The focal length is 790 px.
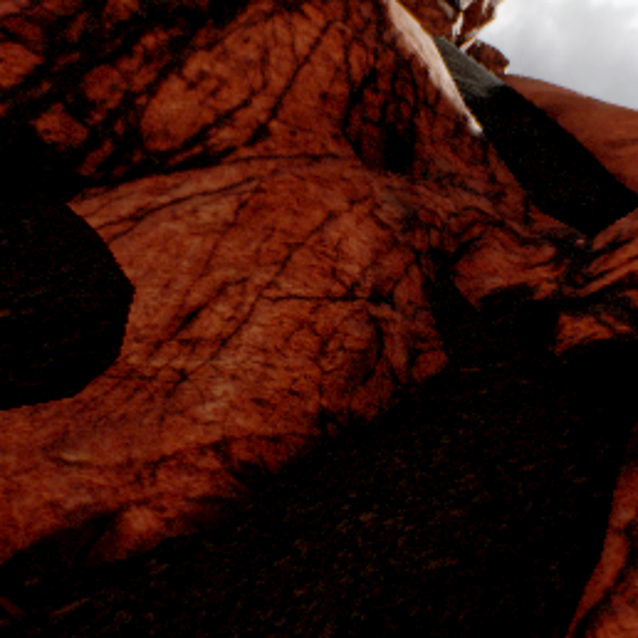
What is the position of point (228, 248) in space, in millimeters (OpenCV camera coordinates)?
(-625, -492, 5813)

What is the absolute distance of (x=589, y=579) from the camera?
4.22 m

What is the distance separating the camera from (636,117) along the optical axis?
9.68m

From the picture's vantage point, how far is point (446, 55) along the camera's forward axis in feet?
37.2

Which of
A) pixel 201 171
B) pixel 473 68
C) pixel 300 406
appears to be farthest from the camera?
pixel 473 68

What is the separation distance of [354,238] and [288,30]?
2.38 m

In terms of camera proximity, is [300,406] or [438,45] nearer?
[300,406]

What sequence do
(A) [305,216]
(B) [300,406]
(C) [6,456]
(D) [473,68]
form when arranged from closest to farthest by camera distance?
1. (C) [6,456]
2. (B) [300,406]
3. (A) [305,216]
4. (D) [473,68]

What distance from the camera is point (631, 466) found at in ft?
16.0

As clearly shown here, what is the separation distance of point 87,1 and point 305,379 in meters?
4.28

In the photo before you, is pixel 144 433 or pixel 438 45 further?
pixel 438 45

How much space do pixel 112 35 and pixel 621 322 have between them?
15.6 ft

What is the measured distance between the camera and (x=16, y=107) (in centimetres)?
658

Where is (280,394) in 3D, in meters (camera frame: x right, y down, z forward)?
(-0.21, 0.46, 4.76)

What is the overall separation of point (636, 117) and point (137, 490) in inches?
316

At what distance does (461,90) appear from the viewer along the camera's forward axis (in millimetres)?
9751

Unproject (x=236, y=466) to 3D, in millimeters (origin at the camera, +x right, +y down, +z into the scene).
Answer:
(-453, 840, 4475)

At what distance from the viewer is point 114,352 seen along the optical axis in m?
5.14

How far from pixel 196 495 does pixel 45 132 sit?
11.8 ft

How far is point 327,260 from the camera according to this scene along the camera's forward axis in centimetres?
558

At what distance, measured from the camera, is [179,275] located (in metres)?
5.65

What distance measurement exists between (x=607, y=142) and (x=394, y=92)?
381 cm

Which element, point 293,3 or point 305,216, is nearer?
point 305,216
